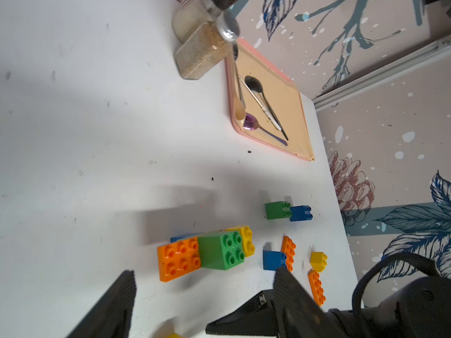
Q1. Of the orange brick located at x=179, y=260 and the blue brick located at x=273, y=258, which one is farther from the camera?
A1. the blue brick

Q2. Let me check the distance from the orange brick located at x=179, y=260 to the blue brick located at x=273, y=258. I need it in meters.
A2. 0.248 m

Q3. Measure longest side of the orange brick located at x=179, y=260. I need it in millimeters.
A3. 47 mm

